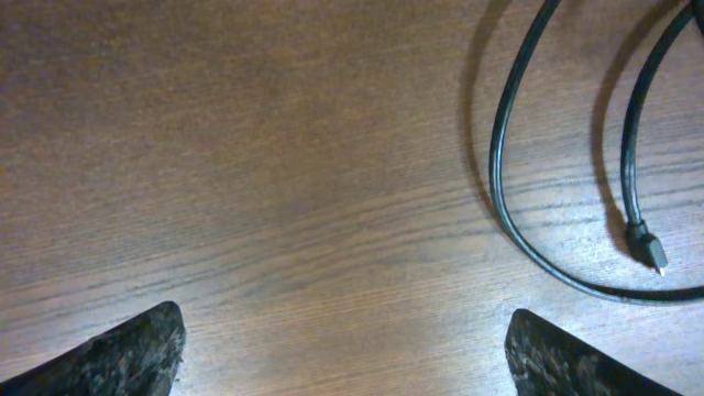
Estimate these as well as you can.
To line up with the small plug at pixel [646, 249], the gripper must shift right.
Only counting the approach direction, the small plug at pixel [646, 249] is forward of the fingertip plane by 9.2 cm.
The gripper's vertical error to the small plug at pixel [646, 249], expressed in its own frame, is 3.8 cm down.
